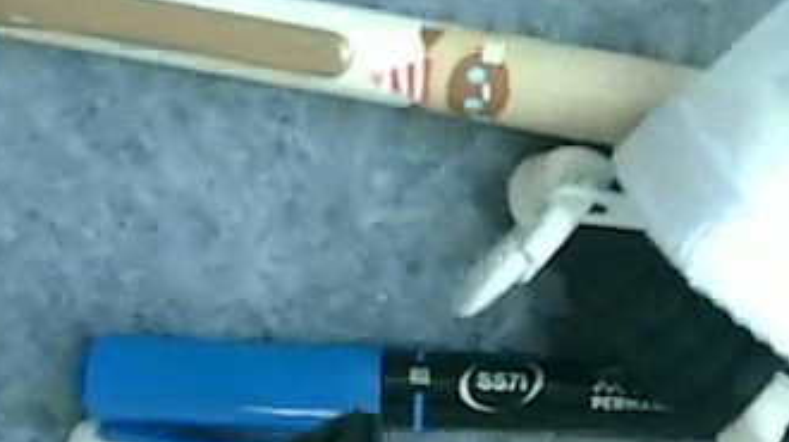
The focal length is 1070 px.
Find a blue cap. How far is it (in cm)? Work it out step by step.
Position in the image: (199, 383)
Opposite edges: (82, 377), (378, 390)
Size in the image = √((378 - 82)² + (390 - 377)²) = 296 px
Physical size ≈ 3.9 cm
Depth = focal length · physical size / size in the image = 1070 · 3.9 / 296 = 14.1 cm
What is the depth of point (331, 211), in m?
0.142
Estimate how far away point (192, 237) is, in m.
0.144
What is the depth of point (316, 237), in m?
0.143
